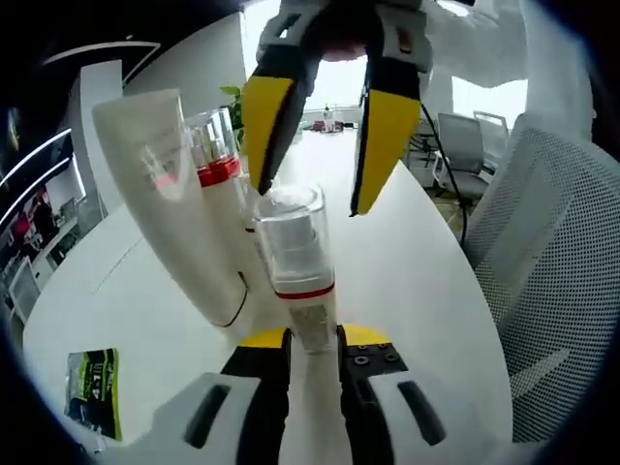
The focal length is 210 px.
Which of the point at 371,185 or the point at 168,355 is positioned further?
the point at 168,355

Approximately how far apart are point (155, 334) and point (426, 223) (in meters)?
0.362

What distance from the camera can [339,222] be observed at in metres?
0.281

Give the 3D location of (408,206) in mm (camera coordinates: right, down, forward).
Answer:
(148, -41, 298)

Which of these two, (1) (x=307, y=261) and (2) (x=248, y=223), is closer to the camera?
(1) (x=307, y=261)

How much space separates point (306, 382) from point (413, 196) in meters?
0.324

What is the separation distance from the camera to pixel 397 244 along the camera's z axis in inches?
8.97

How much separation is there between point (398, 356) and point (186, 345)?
7.00 inches

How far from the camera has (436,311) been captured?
147 millimetres

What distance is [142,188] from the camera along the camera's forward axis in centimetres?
6.5

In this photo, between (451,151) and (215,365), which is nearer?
(215,365)

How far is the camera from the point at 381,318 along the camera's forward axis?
154mm

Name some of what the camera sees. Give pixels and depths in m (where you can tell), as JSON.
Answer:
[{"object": "mesh chair", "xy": [552, 252]}, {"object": "white table", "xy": [426, 281], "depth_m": 0.176}, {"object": "green packet", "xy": [93, 387]}, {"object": "clear-capped pump bottle", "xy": [294, 253]}, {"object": "white tube", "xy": [174, 203], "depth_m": 0.084}]

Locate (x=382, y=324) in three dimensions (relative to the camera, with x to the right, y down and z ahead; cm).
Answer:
(5.5, 7.5, 14.9)

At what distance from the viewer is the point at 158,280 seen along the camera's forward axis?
0.215m

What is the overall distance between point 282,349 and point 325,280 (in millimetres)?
37

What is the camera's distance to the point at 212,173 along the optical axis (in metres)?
0.115

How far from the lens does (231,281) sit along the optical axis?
13.2 cm
